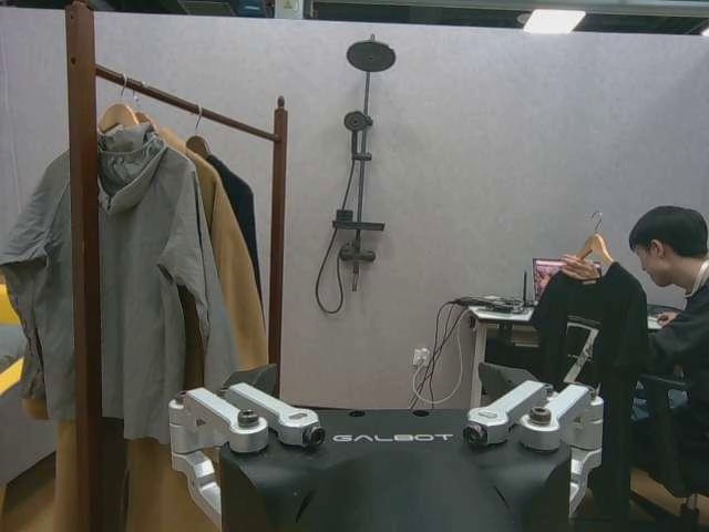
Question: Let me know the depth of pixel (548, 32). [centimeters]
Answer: 227.9 cm

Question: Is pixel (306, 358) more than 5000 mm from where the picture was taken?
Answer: no

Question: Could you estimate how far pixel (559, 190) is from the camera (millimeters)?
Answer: 2363 mm

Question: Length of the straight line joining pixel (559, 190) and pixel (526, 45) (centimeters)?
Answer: 78.3 cm

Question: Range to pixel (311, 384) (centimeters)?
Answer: 252.5 cm

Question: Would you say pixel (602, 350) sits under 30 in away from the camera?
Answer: no

